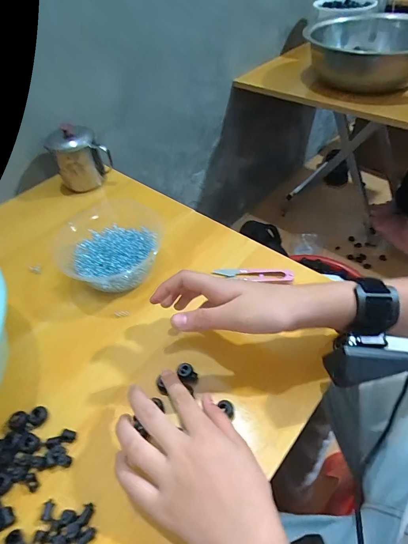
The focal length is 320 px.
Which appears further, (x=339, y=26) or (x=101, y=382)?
(x=339, y=26)

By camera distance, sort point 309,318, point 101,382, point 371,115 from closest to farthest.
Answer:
point 309,318, point 101,382, point 371,115

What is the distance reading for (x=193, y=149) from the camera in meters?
0.861

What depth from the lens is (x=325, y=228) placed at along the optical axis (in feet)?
4.030

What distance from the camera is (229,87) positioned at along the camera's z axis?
32.34 inches

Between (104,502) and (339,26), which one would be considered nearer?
(104,502)

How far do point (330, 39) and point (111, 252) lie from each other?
79.5 centimetres

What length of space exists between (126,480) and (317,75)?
2.761ft

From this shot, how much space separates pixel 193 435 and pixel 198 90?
30.35 inches

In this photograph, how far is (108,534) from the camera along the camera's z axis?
0.255 metres

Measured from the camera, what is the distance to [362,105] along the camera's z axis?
70.0cm

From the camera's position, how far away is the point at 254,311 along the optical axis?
0.261 metres

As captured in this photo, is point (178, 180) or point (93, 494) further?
point (178, 180)

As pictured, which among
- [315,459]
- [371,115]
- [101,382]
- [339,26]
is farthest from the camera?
[339,26]

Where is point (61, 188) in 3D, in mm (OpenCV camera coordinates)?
(-257, -150, 574)

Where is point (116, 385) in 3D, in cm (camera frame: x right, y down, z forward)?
(-9.2, 11.9, 33.2)

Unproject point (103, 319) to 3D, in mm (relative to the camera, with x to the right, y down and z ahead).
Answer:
(-122, 58, 386)

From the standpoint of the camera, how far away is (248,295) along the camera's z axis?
0.867 ft

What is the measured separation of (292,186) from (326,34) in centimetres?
67.2

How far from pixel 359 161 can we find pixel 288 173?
0.318 m

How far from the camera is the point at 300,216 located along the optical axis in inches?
47.84

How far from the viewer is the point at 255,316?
26.1 centimetres

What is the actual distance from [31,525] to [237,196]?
100.0 cm
